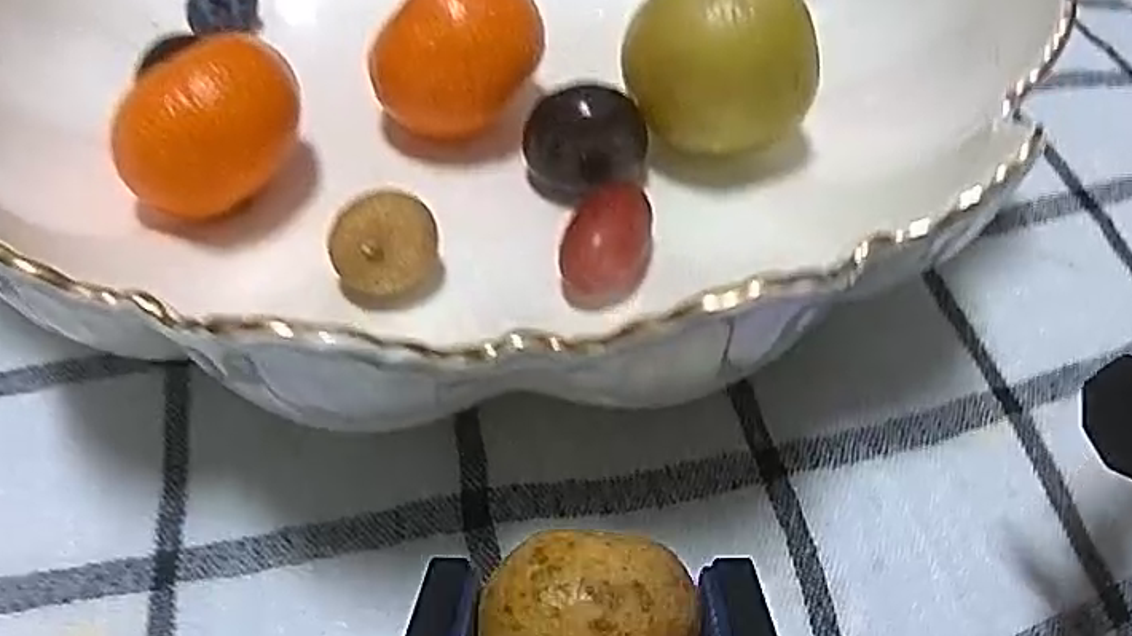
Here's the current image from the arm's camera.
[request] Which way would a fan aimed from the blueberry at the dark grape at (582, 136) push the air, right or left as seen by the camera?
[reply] right
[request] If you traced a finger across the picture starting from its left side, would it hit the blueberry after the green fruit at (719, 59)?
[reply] no
